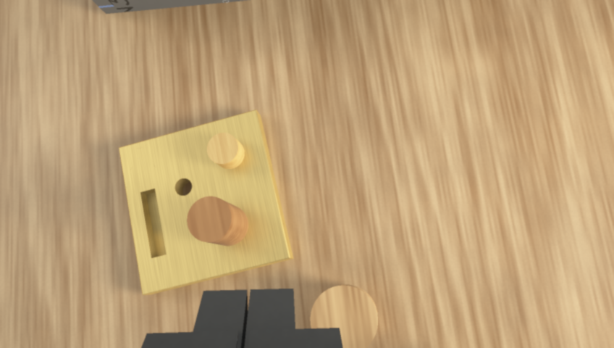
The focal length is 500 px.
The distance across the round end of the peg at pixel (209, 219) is 0.021m.
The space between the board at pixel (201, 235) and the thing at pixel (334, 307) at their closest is 0.024m.
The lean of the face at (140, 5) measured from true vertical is 0°.
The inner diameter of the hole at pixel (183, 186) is 0.010m.
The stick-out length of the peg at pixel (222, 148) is 0.013m.
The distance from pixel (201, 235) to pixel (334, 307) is 0.071m.
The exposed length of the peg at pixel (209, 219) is 0.032m.
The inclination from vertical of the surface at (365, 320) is 90°.
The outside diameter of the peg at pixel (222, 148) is 0.016m.
